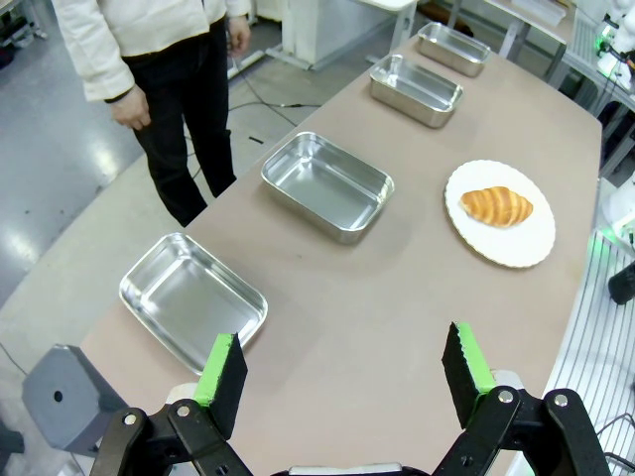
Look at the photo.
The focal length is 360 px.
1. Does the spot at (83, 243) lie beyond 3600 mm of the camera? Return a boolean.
False
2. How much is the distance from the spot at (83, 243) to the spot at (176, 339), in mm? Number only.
1425
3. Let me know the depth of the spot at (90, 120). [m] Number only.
1.896
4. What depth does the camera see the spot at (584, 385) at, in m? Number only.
0.576
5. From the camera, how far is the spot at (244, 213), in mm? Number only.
554
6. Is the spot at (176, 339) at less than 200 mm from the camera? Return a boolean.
False
